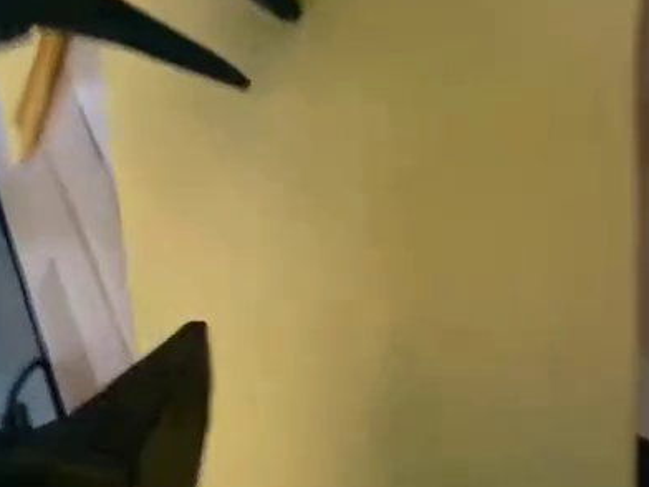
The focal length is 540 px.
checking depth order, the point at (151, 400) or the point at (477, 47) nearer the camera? point at (151, 400)
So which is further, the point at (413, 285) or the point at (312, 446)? point at (312, 446)
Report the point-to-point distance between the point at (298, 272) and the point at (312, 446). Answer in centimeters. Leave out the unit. 5.6
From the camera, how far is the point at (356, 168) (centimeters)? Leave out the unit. 15.9
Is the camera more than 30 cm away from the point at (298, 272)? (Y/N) N
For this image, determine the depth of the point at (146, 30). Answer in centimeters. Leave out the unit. 15.7
